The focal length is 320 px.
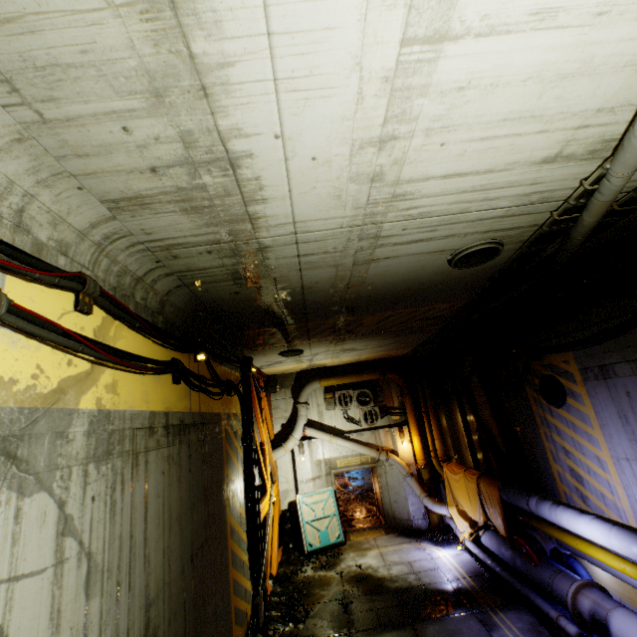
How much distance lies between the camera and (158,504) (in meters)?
3.99

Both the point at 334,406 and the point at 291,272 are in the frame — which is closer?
the point at 291,272

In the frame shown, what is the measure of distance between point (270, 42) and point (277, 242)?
7.37 ft

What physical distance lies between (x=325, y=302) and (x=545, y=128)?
4.26m

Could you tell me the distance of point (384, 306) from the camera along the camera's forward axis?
7.24 m

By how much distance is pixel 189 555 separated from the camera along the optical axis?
15.2ft

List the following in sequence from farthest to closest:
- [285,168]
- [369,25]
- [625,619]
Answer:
[625,619] > [285,168] > [369,25]

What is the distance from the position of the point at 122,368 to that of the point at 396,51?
3.89 m

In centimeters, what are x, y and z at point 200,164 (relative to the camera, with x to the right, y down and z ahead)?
(-100, -130, 269)

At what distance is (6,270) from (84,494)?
6.46 feet

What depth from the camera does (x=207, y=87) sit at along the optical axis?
2.09 meters

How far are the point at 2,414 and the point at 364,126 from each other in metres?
3.37

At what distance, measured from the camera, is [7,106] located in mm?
2027

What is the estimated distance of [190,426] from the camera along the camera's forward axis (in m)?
5.28

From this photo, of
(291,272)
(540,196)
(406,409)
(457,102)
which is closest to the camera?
(457,102)

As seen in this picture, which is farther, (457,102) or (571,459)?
(571,459)

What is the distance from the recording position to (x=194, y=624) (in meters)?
4.49

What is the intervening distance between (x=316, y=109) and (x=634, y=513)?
30.6ft

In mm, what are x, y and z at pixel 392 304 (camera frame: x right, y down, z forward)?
(1672, -325, 7180)

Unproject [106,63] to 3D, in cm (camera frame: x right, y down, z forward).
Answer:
(-125, -151, 188)

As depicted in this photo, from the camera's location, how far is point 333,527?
1276 cm

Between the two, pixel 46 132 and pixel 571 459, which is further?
pixel 571 459

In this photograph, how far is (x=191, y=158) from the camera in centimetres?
262
